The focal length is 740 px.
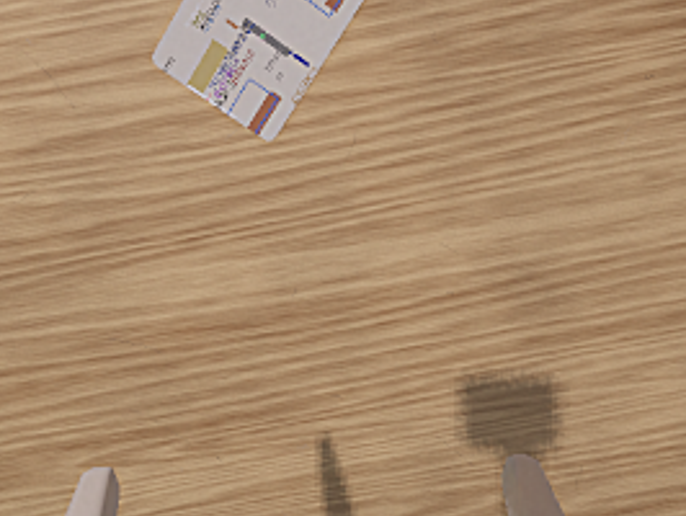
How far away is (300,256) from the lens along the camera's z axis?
1.021 ft

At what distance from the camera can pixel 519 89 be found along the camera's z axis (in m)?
0.301

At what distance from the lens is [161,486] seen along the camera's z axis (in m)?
0.336

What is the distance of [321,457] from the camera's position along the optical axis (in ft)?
1.116

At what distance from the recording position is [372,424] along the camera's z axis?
0.338 metres

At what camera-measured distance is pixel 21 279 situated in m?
0.301

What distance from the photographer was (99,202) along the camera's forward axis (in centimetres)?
29.6
